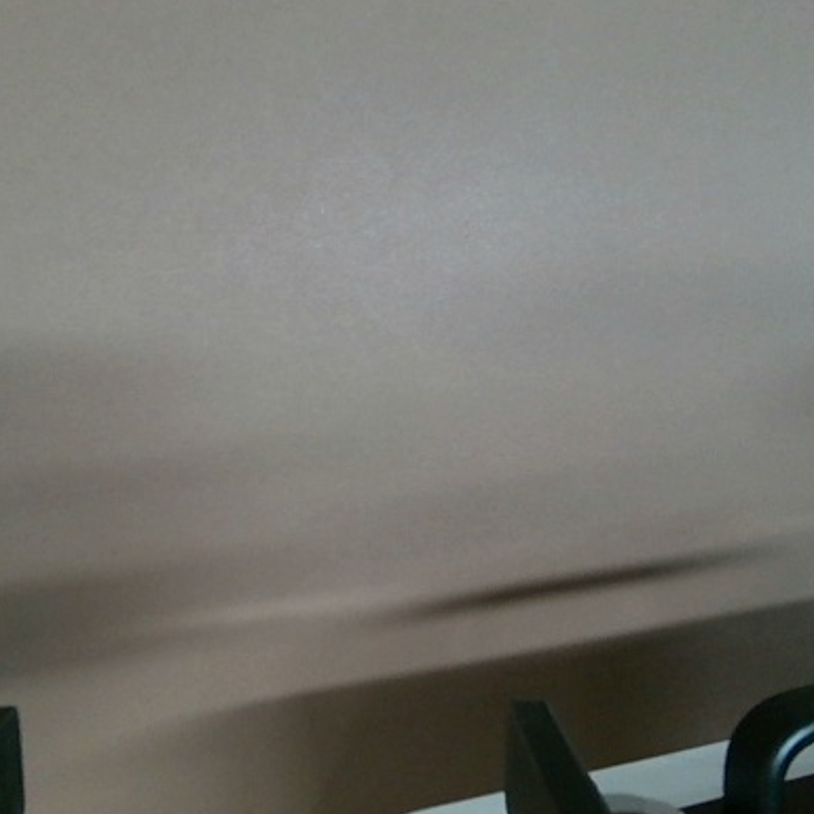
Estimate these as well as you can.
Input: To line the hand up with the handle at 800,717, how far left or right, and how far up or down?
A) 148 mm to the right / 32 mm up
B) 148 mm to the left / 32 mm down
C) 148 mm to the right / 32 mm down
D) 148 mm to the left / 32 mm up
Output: C
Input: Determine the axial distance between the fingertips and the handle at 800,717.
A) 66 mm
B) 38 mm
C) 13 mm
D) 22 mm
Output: A
